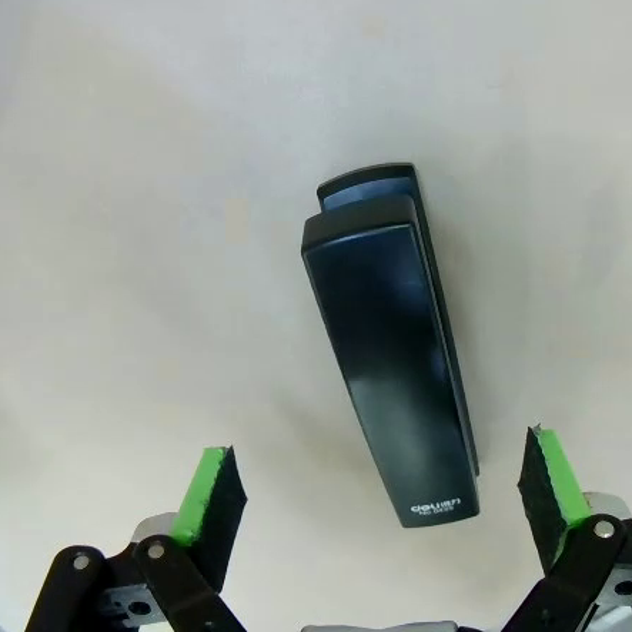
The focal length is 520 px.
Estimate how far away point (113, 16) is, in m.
0.166
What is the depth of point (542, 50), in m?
0.155
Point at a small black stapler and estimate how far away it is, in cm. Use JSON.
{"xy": [384, 361], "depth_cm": 12.9}
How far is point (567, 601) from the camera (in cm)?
6.9
